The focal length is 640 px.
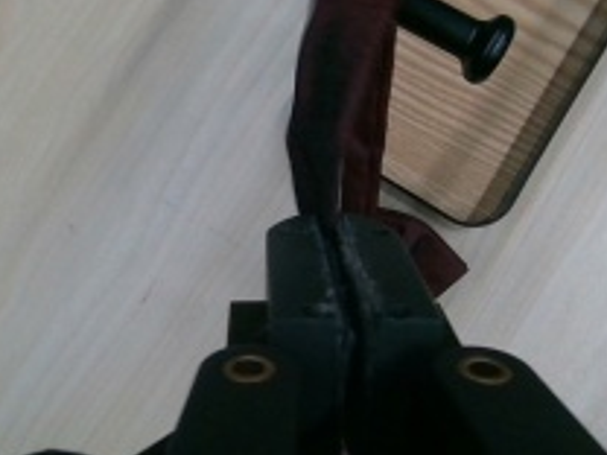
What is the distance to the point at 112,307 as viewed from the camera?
0.308 metres

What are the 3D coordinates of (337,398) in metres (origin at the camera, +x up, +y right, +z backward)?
(-0.022, 0.004, -0.083)

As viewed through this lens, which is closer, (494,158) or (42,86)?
(494,158)

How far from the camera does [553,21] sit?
0.296 meters

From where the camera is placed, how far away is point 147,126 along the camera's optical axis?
313 millimetres

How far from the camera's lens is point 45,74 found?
31.9 cm

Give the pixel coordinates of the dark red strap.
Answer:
[339,109]

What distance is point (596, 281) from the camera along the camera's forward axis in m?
0.295

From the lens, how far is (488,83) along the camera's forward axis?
29.6cm

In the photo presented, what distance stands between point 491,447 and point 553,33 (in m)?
0.276

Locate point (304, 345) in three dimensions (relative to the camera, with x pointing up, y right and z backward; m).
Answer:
(-0.015, 0.000, -0.081)

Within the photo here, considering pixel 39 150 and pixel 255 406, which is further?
pixel 39 150

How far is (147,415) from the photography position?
0.303m

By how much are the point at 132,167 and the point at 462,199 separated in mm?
160

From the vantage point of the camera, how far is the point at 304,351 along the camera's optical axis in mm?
81

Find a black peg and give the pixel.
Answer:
(447,21)

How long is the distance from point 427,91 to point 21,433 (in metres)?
0.257

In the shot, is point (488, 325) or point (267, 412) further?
point (488, 325)

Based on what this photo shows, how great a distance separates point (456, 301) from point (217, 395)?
0.244 metres
